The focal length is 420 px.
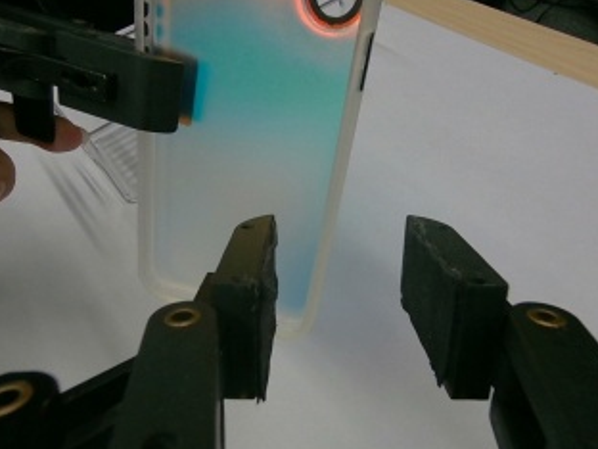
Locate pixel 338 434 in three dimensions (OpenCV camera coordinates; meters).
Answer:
(0.021, 0.110, 0.217)

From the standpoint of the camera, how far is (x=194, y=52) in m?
0.13

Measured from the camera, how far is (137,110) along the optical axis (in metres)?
0.13

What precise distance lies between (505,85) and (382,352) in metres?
0.27

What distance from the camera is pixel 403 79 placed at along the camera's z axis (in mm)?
380

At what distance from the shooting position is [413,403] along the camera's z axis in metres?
0.22

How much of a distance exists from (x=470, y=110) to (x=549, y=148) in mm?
69

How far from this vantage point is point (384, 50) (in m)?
0.41

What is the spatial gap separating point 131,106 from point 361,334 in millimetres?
180

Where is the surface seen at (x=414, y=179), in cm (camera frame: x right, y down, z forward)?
(8.7, -3.4, 31.1)

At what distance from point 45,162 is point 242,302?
0.37 meters

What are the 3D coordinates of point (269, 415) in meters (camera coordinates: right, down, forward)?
(-0.016, 0.104, 0.227)

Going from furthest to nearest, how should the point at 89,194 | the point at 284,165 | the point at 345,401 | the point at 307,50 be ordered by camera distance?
1. the point at 89,194
2. the point at 345,401
3. the point at 284,165
4. the point at 307,50

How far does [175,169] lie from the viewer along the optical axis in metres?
0.15

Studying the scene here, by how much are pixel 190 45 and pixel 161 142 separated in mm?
36

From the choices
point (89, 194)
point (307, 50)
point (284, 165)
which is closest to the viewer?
point (307, 50)

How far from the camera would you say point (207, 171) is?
15.1 cm

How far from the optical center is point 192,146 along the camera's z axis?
0.15 metres

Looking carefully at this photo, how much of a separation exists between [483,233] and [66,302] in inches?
11.24

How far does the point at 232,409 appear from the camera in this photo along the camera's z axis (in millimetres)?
231

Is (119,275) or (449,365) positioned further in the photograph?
(119,275)

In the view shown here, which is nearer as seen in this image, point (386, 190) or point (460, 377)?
point (460, 377)

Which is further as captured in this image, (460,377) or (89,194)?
(89,194)
